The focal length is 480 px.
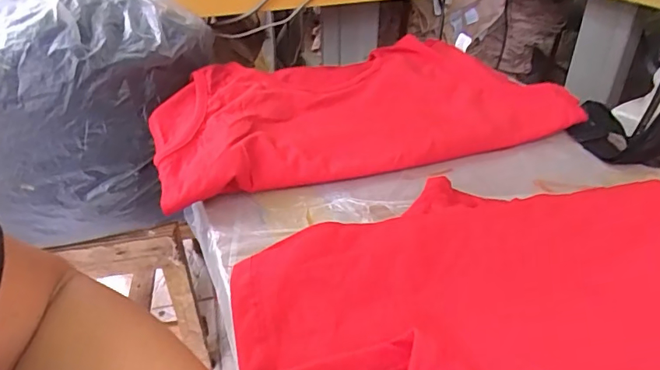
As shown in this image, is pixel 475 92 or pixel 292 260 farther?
pixel 475 92

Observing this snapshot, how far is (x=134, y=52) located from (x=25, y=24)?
5.06 inches

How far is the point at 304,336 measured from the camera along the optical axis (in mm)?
340

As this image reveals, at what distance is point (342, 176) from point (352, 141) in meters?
0.068

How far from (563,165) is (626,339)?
0.239m

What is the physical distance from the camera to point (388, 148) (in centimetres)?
54.8

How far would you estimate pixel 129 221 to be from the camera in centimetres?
71.5

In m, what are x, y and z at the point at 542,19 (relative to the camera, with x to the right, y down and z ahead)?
(0.557, -0.437, 1.257)

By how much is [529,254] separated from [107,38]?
1.907ft

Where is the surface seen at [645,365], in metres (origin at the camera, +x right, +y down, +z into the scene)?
(0.209, 0.120, 0.317)

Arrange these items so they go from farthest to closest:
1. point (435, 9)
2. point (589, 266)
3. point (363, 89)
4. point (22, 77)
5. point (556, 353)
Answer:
point (435, 9) > point (363, 89) > point (22, 77) > point (589, 266) > point (556, 353)

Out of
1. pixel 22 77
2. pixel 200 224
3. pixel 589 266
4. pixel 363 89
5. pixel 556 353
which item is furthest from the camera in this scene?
pixel 363 89

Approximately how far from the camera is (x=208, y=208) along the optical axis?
0.486 m

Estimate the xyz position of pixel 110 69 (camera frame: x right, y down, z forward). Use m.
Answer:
(-0.280, -0.147, 0.610)

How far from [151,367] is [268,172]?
281 mm

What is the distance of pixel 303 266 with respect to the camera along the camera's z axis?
14.84 inches

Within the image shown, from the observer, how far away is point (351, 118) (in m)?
0.630

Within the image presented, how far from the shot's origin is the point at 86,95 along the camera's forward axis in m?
0.617

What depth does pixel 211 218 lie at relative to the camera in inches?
18.56

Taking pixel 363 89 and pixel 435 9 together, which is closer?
pixel 363 89

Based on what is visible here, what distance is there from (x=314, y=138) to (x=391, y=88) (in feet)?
0.570

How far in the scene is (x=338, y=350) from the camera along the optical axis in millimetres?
321

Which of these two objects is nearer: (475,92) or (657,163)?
(657,163)
